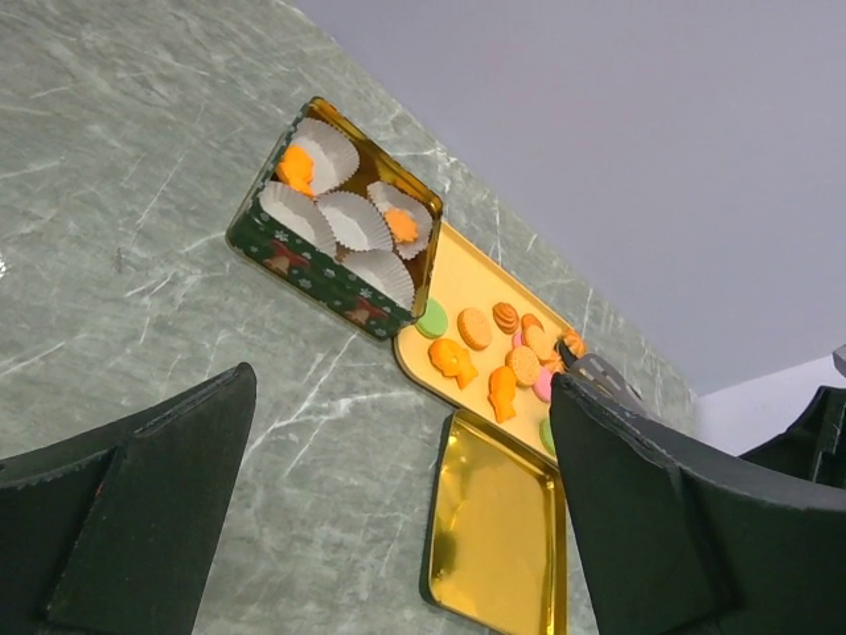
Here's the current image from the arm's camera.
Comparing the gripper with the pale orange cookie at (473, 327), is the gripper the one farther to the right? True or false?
False
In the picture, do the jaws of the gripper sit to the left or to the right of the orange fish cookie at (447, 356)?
left
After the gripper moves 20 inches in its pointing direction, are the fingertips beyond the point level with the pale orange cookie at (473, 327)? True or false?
True
